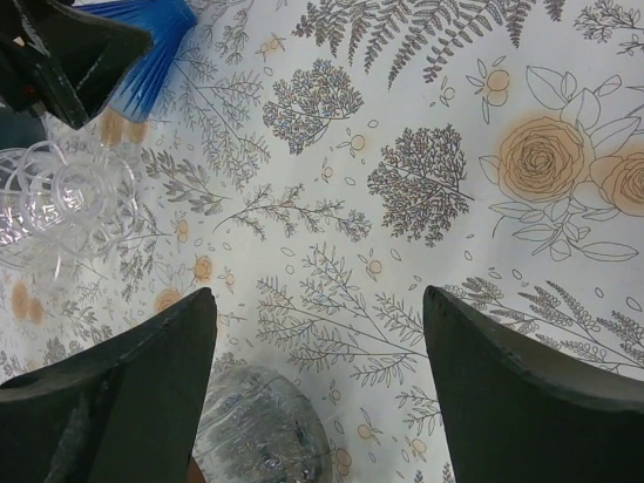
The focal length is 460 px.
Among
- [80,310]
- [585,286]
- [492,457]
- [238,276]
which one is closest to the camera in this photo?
[492,457]

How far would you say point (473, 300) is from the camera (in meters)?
0.230

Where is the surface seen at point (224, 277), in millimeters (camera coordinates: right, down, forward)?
(-70, 26, 332)

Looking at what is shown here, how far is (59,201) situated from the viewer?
35.9 cm

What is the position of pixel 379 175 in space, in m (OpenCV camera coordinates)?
(0.032, -0.037, 0.259)

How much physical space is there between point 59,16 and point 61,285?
0.311 meters

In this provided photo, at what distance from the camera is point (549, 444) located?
0.067m

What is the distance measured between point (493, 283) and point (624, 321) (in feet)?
0.184

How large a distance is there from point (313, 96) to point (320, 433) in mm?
203

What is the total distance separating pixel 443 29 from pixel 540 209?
104 mm

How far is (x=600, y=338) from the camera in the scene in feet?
0.650

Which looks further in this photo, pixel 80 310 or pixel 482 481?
pixel 80 310

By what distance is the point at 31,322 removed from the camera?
20.24 inches

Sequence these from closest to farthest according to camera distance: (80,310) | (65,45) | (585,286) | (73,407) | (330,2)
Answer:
(73,407), (585,286), (65,45), (330,2), (80,310)

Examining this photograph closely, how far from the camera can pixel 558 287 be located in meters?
0.207

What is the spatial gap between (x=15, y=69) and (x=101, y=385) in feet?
0.844

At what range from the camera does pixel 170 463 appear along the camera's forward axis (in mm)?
104

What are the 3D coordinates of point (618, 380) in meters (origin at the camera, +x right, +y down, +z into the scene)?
(0.049, 0.023, 0.074)

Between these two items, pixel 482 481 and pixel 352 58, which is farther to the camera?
pixel 352 58

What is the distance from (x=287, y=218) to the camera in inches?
11.70

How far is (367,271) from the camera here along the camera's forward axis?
0.264 m

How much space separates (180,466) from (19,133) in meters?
0.479

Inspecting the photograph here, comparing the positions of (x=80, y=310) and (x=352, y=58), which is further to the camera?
(x=80, y=310)
